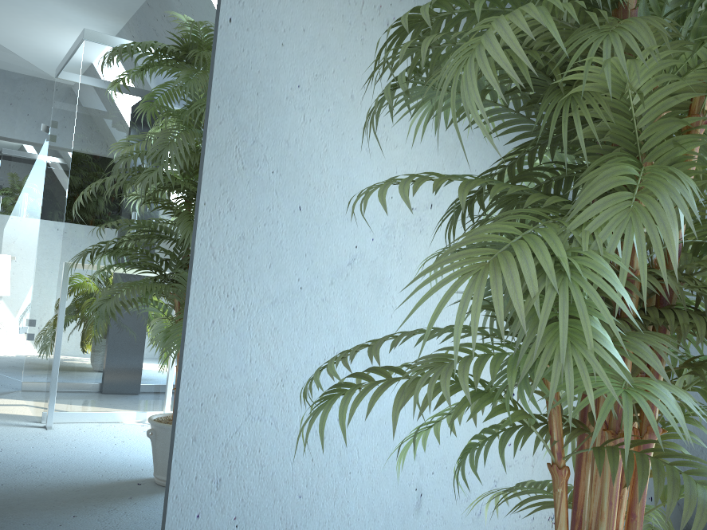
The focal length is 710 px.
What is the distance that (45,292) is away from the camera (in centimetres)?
169

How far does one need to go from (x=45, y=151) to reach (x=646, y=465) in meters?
1.45

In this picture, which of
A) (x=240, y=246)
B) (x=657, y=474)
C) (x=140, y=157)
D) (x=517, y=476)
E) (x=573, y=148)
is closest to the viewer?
(x=657, y=474)

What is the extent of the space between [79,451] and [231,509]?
44cm

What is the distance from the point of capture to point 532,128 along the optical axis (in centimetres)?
126

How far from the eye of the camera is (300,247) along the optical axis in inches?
78.9

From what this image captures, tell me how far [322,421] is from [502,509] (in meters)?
1.60

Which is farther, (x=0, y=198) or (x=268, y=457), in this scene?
(x=268, y=457)

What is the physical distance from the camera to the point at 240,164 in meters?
1.91

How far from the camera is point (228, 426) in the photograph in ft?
6.25

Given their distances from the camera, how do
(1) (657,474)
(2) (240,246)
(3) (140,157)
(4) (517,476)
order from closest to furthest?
(1) (657,474), (3) (140,157), (2) (240,246), (4) (517,476)

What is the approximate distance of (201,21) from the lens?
6.12 ft

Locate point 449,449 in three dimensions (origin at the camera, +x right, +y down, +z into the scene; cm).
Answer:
(31, 60, 229)

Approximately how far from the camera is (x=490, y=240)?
0.82 meters

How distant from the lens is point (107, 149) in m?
1.75

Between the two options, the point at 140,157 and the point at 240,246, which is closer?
the point at 140,157

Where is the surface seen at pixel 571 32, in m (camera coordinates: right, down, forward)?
(0.30, -0.32, 0.98)

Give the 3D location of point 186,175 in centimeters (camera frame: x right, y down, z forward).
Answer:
(-43, -23, 185)

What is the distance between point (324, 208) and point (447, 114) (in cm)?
60

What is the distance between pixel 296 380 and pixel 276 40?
95 cm

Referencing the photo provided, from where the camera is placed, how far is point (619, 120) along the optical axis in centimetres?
99

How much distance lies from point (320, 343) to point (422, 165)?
643 mm

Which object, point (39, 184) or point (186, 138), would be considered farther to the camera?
point (186, 138)
